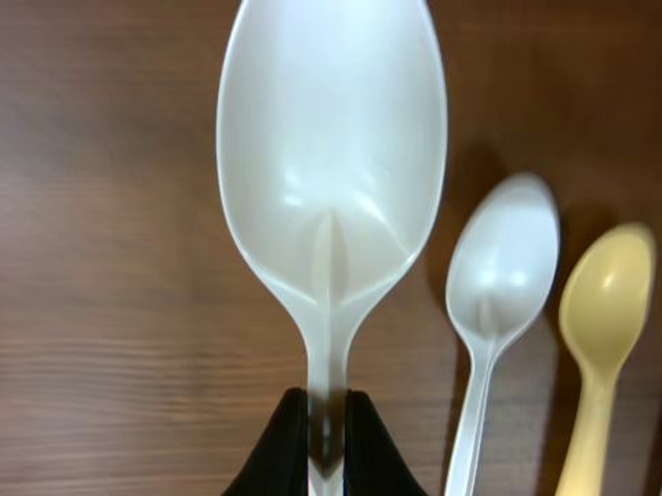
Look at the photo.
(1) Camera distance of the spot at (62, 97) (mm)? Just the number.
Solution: 146
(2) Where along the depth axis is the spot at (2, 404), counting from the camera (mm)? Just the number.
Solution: 166
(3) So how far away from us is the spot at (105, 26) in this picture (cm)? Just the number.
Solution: 14.2
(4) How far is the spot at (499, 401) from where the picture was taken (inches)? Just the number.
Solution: 7.1
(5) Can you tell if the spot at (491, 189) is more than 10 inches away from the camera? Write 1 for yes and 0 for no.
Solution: 0
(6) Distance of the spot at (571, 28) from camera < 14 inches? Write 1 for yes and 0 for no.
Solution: 1
